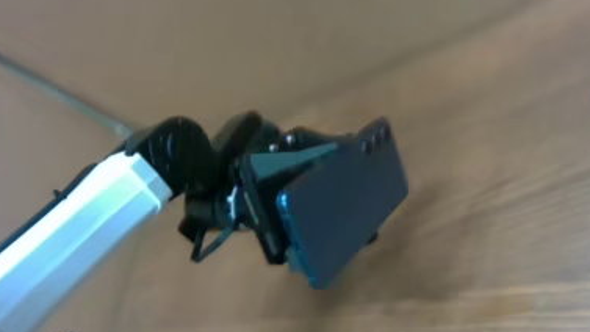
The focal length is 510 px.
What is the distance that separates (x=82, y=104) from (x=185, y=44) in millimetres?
385

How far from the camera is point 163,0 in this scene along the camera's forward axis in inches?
30.71

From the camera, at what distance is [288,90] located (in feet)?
2.913

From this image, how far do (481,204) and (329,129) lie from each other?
33.7 centimetres

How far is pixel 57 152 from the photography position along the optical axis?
1089 millimetres

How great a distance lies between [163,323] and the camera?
897 mm

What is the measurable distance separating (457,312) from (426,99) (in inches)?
12.08

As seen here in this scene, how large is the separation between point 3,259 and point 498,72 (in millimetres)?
539

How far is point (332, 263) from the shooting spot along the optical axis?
14.32 inches

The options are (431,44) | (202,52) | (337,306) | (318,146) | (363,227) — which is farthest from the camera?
(202,52)

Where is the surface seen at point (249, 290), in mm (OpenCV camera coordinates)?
(-66, 186, 764)

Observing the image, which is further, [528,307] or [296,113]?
[296,113]

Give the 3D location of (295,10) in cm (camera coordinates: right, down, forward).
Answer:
(0.3, -21.8, 72.9)

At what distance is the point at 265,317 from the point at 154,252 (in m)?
0.439

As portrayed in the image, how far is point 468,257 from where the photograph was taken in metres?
0.509

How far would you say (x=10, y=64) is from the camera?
1.058 metres

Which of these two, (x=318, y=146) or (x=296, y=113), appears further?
(x=296, y=113)

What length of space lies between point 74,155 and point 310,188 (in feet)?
2.923

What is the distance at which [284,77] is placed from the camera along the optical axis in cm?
86.6

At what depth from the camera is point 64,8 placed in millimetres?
851

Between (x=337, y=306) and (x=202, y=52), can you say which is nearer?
(x=337, y=306)

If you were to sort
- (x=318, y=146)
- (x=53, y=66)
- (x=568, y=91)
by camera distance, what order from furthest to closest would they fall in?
(x=53, y=66)
(x=568, y=91)
(x=318, y=146)

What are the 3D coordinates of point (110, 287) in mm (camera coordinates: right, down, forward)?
(-371, 248, 1067)
